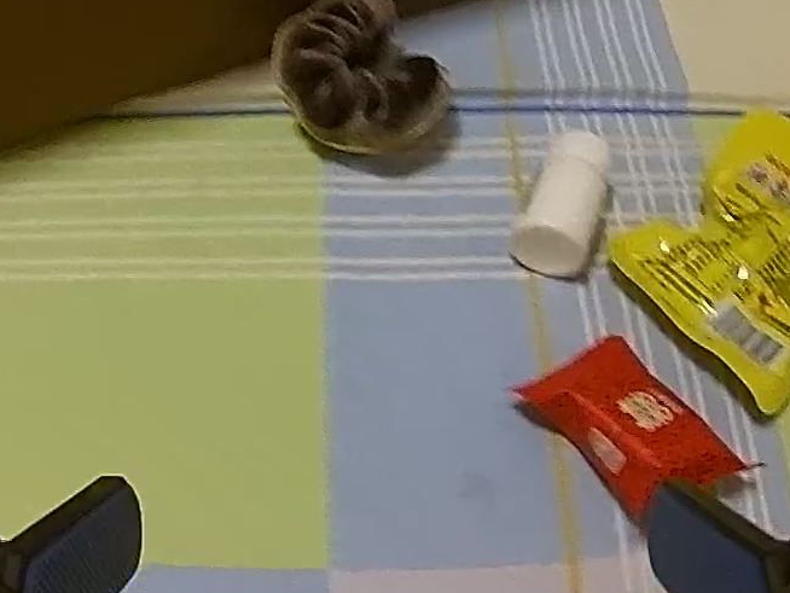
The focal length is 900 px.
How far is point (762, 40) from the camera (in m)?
0.37
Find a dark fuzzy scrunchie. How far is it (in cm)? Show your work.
Location: (359, 85)
Endpoints: (309, 4), (407, 151)
Apparent size = sqrt((407 - 309)^2 + (151 - 4)^2) = 177 px
Physical size ≈ 6.4 cm
Depth = focal length * physical size / apparent size = 900 * 6.4 / 177 = 32.5 cm
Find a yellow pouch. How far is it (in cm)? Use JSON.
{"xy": [761, 242], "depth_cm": 29.5}
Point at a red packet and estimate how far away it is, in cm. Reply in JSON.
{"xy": [629, 422], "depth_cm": 24.8}
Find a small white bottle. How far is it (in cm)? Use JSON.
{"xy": [564, 205], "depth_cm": 29.2}
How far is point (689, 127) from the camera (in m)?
0.34
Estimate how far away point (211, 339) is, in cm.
28.9
